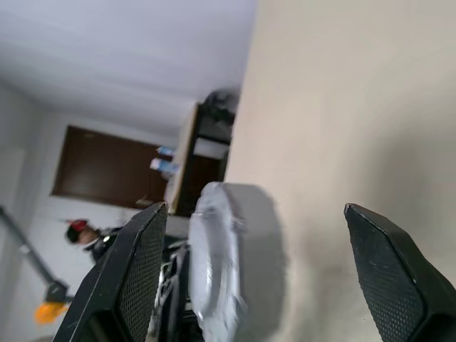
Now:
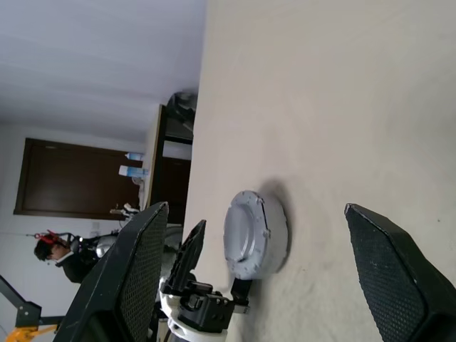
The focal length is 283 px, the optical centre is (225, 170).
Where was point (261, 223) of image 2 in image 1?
moved
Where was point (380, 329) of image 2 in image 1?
on the gripper
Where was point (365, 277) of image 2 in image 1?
on the gripper
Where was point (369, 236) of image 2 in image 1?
on the gripper
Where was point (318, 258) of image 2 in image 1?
hidden
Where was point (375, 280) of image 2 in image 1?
on the gripper
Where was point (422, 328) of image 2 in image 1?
on the gripper
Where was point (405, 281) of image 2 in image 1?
on the gripper
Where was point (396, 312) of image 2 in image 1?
on the gripper
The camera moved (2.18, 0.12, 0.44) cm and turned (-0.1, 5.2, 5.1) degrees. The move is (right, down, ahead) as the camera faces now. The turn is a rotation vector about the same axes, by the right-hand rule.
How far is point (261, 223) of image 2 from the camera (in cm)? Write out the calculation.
Same point in image 1: it moved, so can't triangulate
Depth ≈ 26.5 cm
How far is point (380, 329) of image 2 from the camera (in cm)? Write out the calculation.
Same point in image 1: it moves with the camera, so can't triangulate
Depth ≈ 7.8 cm
